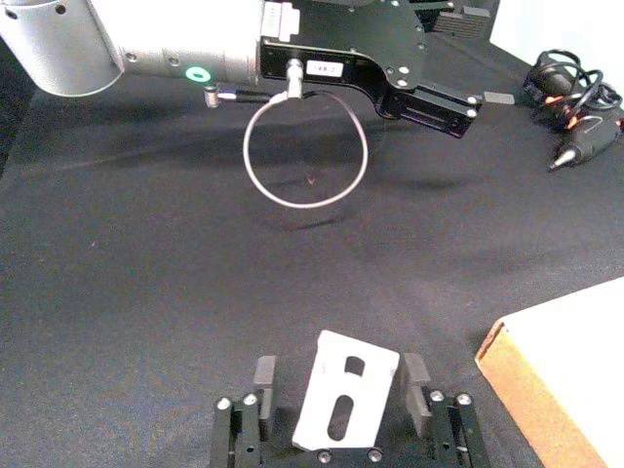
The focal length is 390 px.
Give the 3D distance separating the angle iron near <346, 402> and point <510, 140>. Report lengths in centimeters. Roughly 30.1cm.
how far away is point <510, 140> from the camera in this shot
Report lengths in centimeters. Roughly 36.4cm.
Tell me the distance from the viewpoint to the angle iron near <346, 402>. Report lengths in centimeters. Roughly 18.7cm.
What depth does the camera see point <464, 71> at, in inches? Roughly 18.8in.
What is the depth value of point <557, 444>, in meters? Roughly 0.160m.
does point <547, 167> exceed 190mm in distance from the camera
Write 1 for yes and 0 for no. 1
